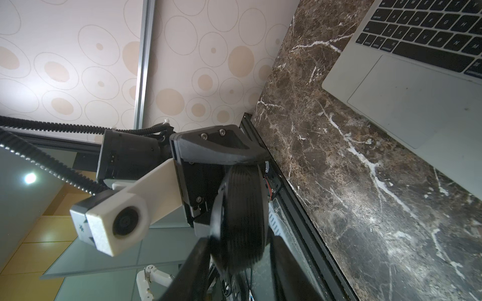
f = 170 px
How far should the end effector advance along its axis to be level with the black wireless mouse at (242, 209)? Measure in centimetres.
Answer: 1.5 centimetres
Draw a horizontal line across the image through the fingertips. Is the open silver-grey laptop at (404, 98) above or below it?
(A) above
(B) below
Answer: (A) above
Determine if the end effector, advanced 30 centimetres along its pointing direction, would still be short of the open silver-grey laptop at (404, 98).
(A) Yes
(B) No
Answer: (B) No
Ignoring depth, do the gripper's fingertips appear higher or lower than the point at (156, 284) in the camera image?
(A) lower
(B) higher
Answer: (B) higher
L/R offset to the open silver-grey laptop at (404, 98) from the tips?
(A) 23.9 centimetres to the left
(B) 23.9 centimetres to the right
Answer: (B) 23.9 centimetres to the right
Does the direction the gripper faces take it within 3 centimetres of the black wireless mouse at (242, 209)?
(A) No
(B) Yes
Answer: (B) Yes
